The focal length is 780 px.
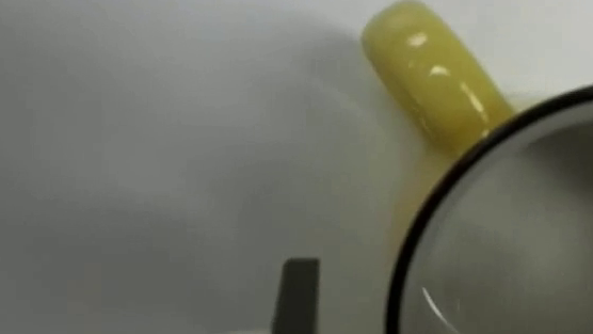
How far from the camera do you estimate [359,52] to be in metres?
0.230

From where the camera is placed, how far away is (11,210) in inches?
9.51

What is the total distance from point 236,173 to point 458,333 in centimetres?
8.2

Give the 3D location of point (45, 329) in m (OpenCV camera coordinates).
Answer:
(-0.078, 0.051, 0.246)

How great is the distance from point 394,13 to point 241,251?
0.084m

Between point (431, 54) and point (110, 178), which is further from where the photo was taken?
point (110, 178)

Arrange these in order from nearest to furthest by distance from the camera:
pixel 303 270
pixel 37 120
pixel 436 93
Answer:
pixel 303 270 < pixel 436 93 < pixel 37 120

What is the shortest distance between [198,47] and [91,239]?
0.067m

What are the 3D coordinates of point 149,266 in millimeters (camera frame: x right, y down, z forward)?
(-45, 31, 242)

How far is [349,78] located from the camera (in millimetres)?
232

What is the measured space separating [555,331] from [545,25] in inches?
3.55

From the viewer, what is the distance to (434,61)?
0.696 ft

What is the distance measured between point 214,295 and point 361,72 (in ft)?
0.268

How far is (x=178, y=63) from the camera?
0.233m

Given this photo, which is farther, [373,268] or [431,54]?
[373,268]

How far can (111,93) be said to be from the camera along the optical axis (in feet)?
0.773

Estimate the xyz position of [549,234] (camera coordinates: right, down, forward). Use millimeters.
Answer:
(74, 20, 224)

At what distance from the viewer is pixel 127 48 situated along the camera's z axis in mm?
234

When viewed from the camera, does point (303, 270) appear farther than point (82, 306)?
No

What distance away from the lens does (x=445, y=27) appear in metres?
0.223

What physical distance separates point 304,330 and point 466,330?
11.2 cm

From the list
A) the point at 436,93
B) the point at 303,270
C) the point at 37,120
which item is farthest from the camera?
the point at 37,120

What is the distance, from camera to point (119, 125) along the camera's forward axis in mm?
237
